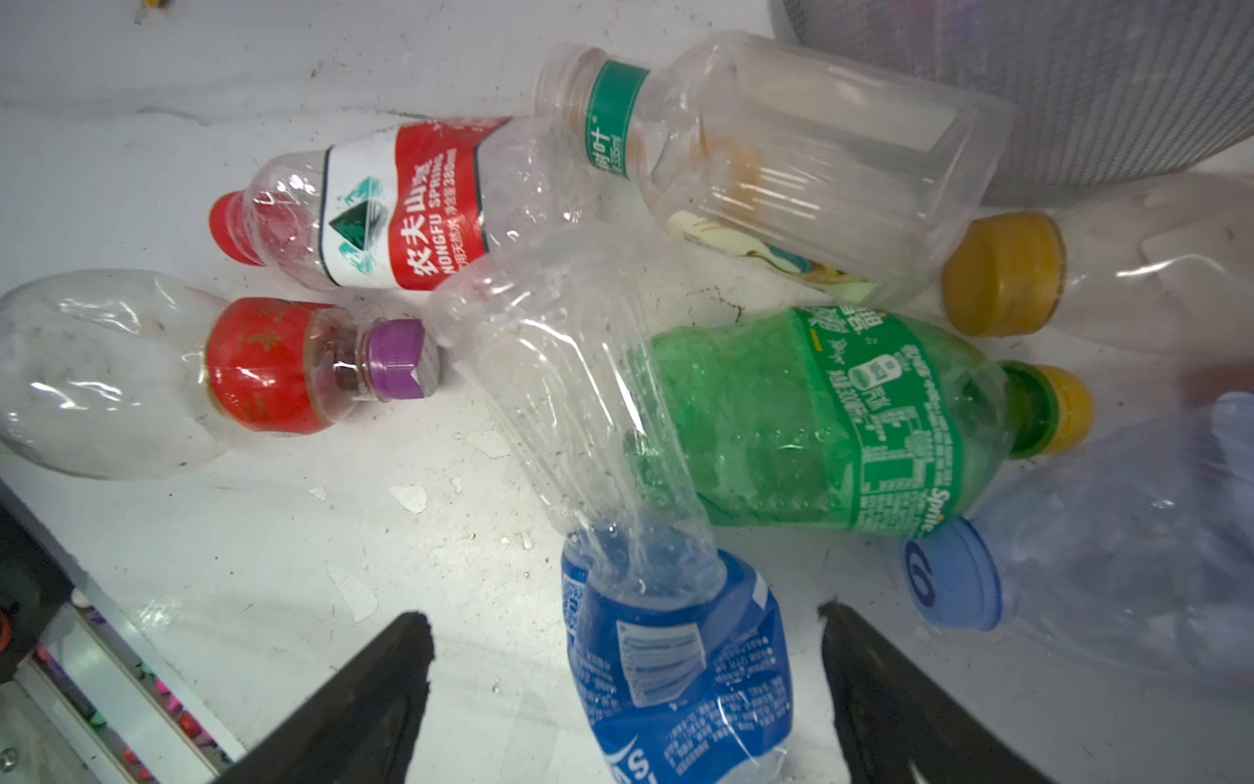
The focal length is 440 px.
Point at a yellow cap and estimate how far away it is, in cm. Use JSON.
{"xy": [1074, 408], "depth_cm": 14.4}
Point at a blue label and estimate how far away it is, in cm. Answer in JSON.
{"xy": [678, 671], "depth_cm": 12.1}
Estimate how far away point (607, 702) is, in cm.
12.7
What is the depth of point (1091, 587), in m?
0.133
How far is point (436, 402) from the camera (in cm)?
20.3
